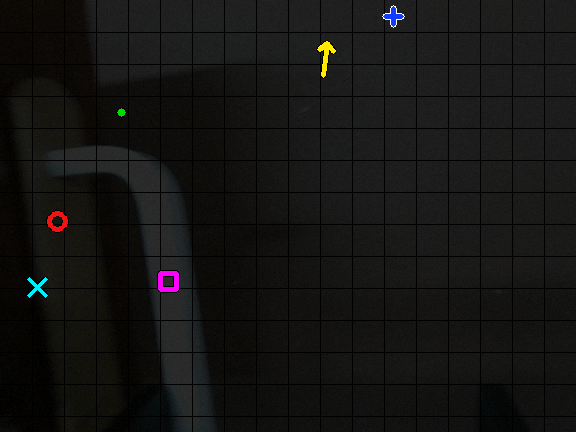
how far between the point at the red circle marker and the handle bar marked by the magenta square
3.9 cm
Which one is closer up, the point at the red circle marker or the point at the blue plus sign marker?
the point at the red circle marker
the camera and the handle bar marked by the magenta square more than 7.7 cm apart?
yes
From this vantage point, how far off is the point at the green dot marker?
30.6 cm
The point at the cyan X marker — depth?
15.4 cm
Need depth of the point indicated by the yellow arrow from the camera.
27.9 cm
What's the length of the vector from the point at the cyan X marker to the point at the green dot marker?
17.3 cm
